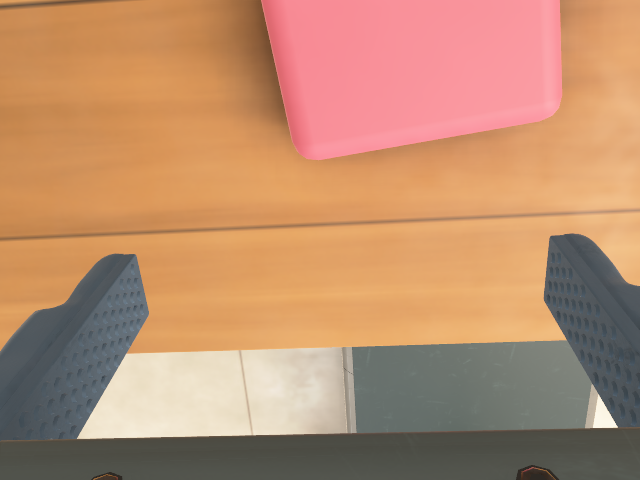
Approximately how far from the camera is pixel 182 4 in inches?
11.98

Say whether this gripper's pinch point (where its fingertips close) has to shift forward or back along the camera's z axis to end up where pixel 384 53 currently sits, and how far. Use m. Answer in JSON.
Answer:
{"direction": "forward", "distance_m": 0.099}

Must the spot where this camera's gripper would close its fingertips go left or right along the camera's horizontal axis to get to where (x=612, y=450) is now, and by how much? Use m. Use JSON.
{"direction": "right", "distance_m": 0.029}

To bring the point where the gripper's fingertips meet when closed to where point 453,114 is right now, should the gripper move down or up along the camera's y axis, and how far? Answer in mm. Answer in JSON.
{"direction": "up", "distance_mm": 68}

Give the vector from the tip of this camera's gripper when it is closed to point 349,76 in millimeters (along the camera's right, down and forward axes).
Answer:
(8, -84, 104)

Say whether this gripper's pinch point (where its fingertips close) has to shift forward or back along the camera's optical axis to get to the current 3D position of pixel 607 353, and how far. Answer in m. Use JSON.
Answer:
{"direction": "back", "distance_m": 0.044}

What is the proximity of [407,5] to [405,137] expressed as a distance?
0.191 feet

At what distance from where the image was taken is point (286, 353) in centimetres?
129.0

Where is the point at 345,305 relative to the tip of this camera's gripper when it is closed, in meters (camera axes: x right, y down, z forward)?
(0.011, 0.032, 0.212)

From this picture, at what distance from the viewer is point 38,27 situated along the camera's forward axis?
12.29 inches

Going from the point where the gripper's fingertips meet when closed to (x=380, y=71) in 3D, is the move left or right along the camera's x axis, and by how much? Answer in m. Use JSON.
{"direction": "right", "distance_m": 0.022}

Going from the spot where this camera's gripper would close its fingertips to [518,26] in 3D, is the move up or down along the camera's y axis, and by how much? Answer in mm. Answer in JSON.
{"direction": "up", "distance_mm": 102}

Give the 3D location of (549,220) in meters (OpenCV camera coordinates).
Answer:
(0.134, -0.011, 0.345)

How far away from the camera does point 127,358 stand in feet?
4.309

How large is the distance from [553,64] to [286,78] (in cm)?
12.0

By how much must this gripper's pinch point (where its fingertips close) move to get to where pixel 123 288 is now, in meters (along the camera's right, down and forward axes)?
(-0.056, 0.002, -0.012)

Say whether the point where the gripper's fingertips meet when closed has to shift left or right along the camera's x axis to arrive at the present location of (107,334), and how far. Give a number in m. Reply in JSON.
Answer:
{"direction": "left", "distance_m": 0.057}

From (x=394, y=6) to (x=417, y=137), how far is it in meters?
0.060

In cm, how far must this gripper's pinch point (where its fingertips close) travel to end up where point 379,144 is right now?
13.3

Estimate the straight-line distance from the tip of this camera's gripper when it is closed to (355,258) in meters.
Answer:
0.198
